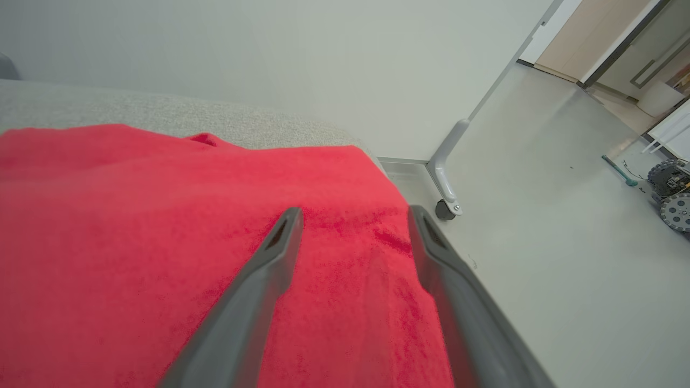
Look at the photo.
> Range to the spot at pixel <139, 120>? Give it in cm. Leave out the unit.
21.5
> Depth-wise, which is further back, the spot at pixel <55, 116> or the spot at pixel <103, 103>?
spot at pixel <103, 103>
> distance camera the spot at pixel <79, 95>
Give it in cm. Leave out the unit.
21.6
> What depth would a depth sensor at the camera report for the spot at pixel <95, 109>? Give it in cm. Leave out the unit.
21.0
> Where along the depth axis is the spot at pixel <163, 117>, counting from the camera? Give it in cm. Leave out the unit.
23.0
